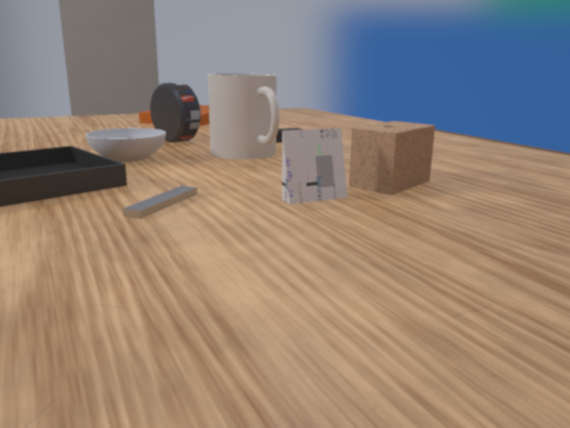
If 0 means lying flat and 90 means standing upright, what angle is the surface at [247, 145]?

~90°

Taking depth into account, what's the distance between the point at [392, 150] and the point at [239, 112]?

~8.8 inches

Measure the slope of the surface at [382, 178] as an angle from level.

~90°

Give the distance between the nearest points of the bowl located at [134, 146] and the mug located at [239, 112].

~2.2 inches

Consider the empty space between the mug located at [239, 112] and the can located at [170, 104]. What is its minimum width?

~2.0 inches

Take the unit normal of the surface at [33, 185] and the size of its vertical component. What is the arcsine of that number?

~0°

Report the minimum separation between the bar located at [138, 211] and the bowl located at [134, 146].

~5.5 inches

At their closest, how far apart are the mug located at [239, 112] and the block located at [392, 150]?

~5.0 inches

